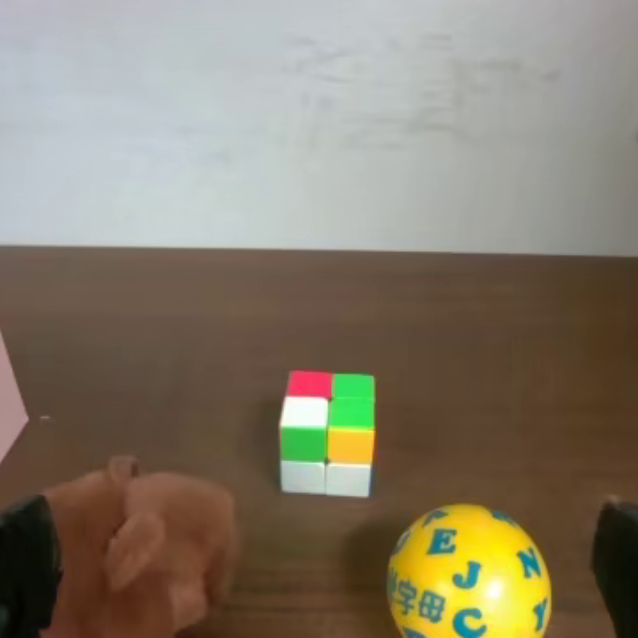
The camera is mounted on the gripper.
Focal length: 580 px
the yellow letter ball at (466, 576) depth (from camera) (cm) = 21
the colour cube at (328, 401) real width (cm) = 5
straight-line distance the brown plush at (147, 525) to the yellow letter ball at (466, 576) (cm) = 12
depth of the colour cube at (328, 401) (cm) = 31
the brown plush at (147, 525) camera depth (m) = 0.22
